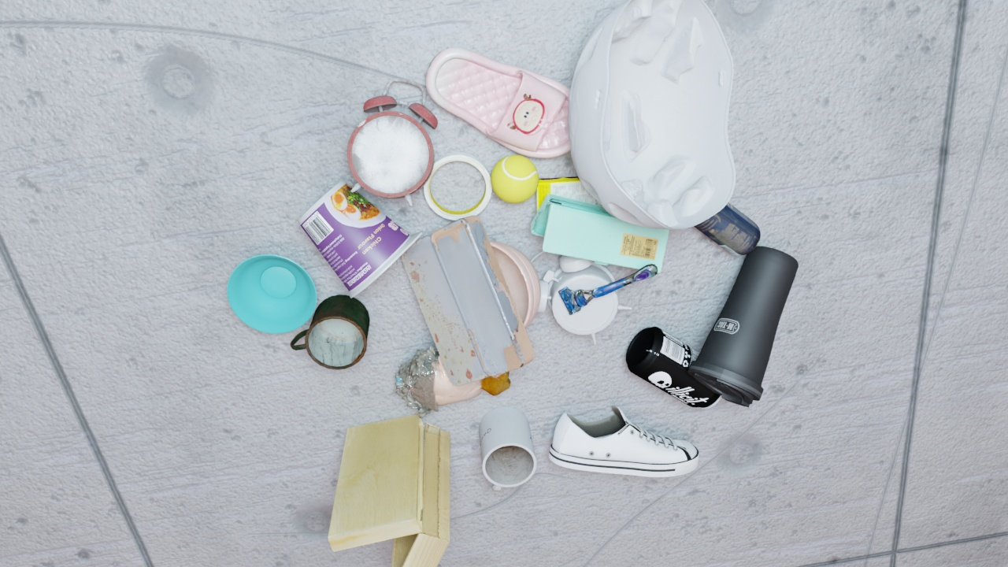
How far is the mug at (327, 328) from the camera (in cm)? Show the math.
Edge pixels: (362, 302), (316, 362)
Real span across the view ≈ 10.9 cm
Span in the image = √((362 − 316)² + (362 − 302)²) = 76 px
Focal length ≈ 720 px
Depth = focal length × real span / span in the image = 720 × 10.9 / 76 = 103.3 cm
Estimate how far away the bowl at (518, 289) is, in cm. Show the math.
Edge pixels: (490, 241), (526, 327)
Real span across the view ≈ 13.2 cm
Span in the image = √((526 − 490)² + (327 − 241)²) = 93 px
Depth = focal length × real span / span in the image = 720 × 13.2 / 93 = 102.2 cm
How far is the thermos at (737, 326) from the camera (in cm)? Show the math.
Edge pixels: (790, 255), (720, 396)
Real span across the view ≈ 22.8 cm
Span in the image = √((790 − 720)² + (396 − 255)²) = 157 px
Depth = focal length × real span / span in the image = 720 × 22.8 / 157 = 104.6 cm
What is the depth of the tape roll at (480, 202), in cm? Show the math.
Edge pixels: (422, 187), (491, 187)
Real span across the view ≈ 9.5 cm
Span in the image = 491 − 422 = 69 px
Depth = focal length × real span / span in the image = 720 × 9.5 / 69 = 99.1 cm
